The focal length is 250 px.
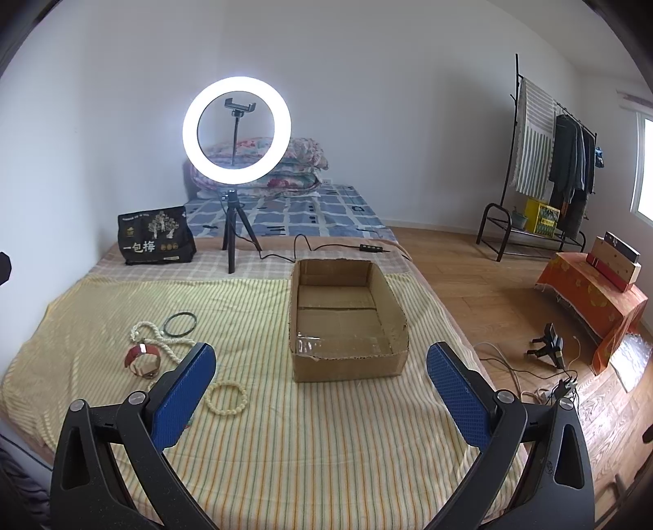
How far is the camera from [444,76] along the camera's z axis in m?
1.29

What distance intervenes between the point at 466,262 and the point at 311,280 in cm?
135.2

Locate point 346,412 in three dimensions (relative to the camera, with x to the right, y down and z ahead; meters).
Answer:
(0.034, 0.187, 0.295)

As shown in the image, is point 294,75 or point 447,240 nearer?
point 294,75

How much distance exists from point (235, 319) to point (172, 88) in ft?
3.88

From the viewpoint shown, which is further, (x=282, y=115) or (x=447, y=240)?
(x=447, y=240)

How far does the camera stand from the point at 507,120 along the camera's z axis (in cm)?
142.2

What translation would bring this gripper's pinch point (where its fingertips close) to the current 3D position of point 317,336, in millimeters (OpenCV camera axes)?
(-7, 74, 285)

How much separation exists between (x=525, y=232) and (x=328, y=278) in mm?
1900

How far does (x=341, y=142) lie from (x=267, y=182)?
0.70 meters

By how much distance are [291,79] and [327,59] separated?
0.29 m

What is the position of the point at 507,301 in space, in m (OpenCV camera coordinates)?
(1.020, 0.168, 1.092)

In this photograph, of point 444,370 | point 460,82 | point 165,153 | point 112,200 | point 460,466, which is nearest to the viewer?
point 444,370

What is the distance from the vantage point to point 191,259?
2.053ft

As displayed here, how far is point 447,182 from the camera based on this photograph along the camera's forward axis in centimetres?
176.5

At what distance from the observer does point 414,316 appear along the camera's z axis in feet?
1.54

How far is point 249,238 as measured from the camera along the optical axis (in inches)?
30.25

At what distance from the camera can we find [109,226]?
0.62m

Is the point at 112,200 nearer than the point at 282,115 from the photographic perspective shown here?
No

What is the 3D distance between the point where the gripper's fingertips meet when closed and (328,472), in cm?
21.4

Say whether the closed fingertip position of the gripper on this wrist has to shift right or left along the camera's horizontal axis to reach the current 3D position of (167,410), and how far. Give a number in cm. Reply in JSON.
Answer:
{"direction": "left", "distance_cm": 5.2}

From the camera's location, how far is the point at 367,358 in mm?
307

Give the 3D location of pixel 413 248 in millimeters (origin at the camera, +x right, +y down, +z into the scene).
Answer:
(620, -156, 1614)

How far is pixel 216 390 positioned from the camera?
12.15 inches

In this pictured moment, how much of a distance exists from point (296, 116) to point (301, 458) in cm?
180.5

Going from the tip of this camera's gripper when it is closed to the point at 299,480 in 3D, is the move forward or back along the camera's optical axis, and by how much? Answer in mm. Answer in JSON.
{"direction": "forward", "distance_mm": 80}

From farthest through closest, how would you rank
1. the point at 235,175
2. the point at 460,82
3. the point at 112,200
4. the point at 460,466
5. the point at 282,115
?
the point at 460,82
the point at 112,200
the point at 235,175
the point at 282,115
the point at 460,466
